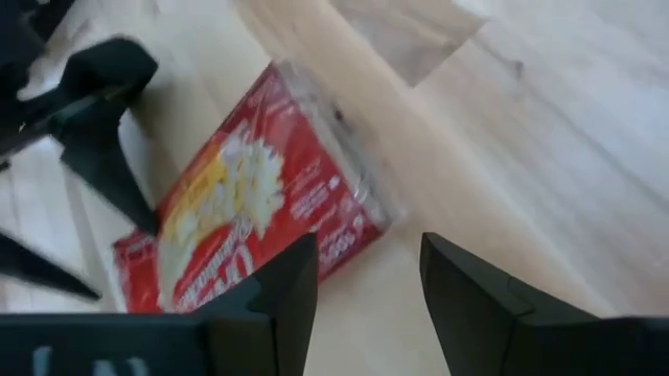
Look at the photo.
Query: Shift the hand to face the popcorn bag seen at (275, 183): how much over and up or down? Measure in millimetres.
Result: 38 mm left and 5 mm up.
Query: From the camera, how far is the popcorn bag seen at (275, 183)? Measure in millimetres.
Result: 152 mm.
